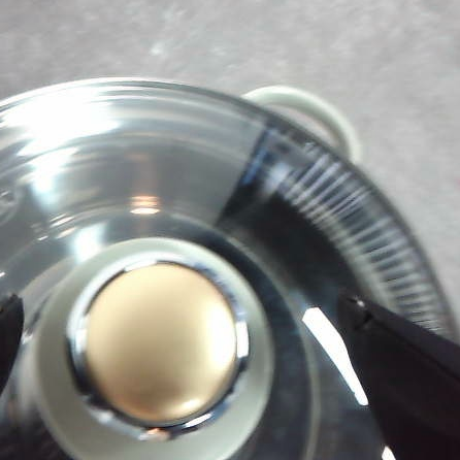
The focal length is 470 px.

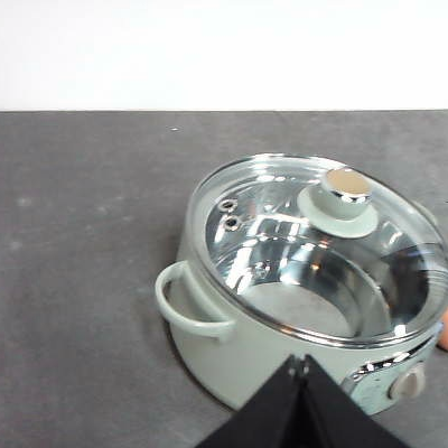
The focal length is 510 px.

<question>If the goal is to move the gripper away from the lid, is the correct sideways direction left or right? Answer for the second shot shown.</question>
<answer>left</answer>
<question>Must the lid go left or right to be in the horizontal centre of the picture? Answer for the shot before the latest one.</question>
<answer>right</answer>
